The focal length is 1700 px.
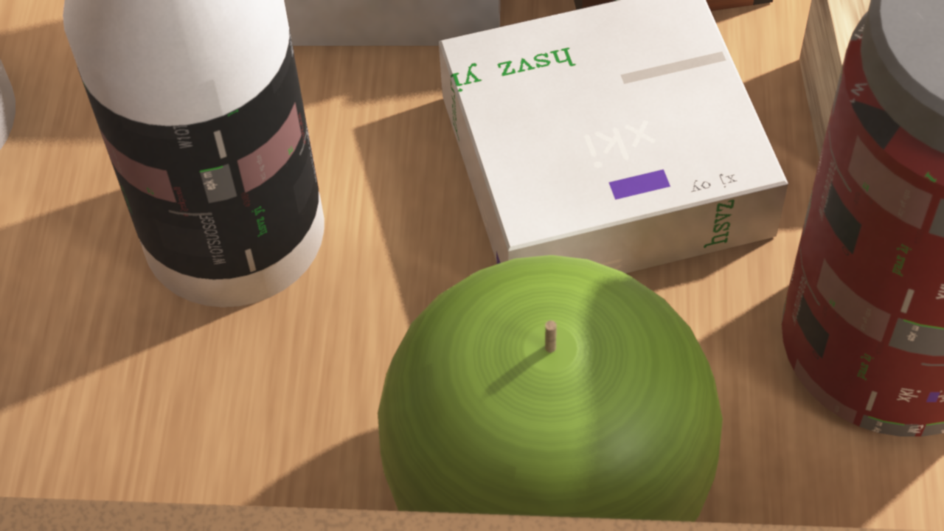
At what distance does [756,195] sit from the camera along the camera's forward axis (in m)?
0.470

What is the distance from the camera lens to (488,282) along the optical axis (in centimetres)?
40.4

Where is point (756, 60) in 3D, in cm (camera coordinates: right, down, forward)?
(8.8, -6.4, 52.8)

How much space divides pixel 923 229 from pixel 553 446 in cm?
9.4

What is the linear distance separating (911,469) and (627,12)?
0.156 metres

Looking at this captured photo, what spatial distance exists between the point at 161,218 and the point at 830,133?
176 mm

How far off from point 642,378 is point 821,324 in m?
0.068

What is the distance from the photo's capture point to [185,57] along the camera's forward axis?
39.8 cm

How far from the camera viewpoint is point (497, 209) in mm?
467

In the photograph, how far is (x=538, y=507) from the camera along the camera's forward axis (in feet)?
1.247

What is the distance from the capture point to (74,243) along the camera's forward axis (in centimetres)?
49.9

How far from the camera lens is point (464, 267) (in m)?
0.490

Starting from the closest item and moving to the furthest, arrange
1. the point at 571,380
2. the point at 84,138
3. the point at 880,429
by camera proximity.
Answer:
the point at 571,380, the point at 880,429, the point at 84,138

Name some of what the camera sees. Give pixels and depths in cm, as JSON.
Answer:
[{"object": "box", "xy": [611, 136], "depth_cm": 47.9}]

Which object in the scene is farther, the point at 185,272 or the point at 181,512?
the point at 185,272

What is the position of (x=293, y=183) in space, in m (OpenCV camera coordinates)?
(-0.048, -0.022, 0.458)

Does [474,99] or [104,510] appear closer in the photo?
[104,510]

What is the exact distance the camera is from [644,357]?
38.9 centimetres
